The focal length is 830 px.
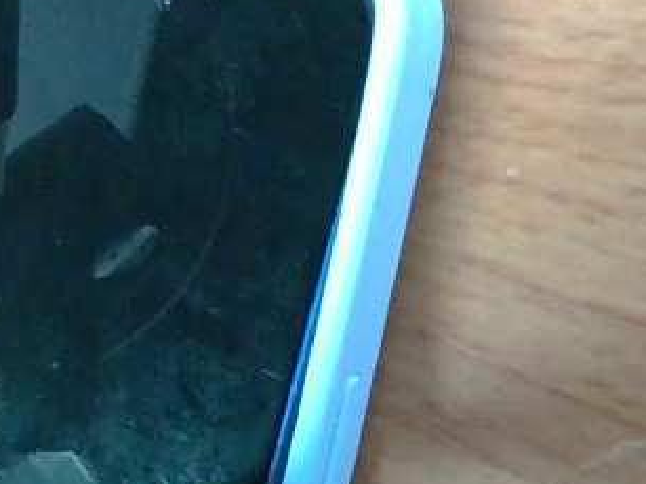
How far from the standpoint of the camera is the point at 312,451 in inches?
3.34

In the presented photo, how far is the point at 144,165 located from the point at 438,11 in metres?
0.037

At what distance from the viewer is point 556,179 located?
0.087 meters

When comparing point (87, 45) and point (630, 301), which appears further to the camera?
point (87, 45)

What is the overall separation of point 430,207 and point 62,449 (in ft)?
0.179

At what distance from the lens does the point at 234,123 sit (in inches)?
3.62

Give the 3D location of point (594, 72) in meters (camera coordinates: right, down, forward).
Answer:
(0.026, -0.016, 0.086)

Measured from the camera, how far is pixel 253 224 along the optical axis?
0.090 m

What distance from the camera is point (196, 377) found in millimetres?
91

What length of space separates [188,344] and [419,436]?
1.09 inches

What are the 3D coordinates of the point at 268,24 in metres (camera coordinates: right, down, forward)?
(-0.006, -0.023, 0.091)

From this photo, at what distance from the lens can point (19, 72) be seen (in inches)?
4.27

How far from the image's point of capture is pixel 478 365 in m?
0.089

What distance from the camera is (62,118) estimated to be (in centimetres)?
10.4

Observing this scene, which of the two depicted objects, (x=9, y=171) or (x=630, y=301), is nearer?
(x=630, y=301)

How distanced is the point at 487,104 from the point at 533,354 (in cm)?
2.6

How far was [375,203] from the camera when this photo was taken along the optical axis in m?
0.085

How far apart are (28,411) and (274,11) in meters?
0.059

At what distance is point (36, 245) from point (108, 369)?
0.020 meters

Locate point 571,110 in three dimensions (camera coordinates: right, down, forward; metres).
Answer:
(0.024, -0.013, 0.086)
